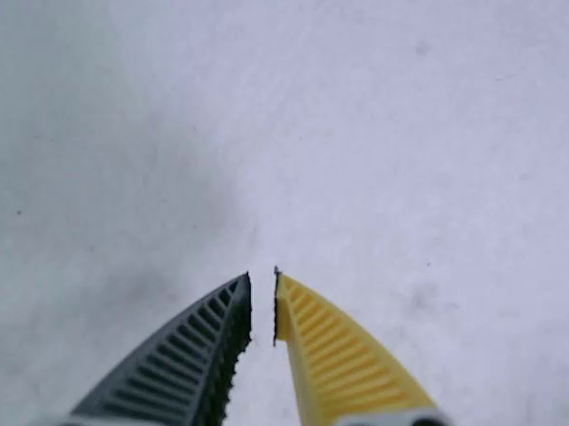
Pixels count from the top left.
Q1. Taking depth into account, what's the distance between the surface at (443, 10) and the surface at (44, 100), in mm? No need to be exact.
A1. 158

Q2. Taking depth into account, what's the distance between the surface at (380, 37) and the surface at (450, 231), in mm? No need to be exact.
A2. 82

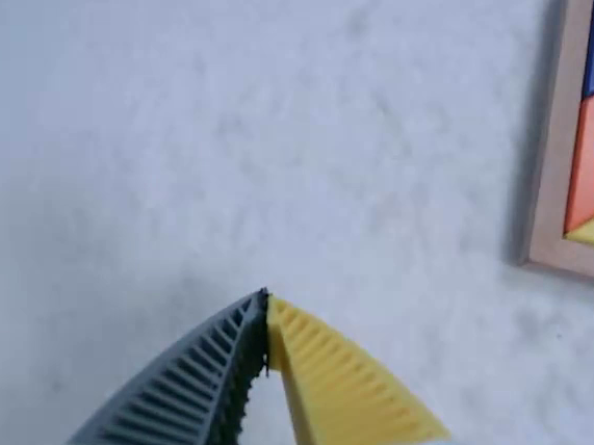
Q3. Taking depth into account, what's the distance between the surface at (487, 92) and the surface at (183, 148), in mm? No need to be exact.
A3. 120

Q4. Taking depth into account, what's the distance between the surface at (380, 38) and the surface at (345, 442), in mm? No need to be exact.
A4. 162

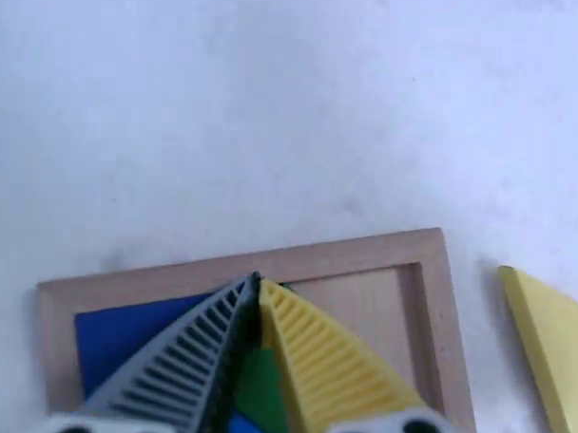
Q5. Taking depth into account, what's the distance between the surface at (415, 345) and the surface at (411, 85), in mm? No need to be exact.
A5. 87

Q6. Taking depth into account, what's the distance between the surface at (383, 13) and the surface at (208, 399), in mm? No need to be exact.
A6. 134

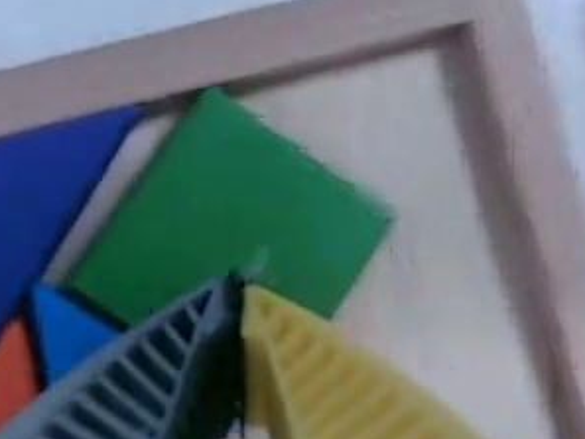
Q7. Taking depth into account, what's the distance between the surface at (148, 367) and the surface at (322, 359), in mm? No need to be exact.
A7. 20

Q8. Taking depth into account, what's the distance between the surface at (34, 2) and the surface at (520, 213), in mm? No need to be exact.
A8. 85

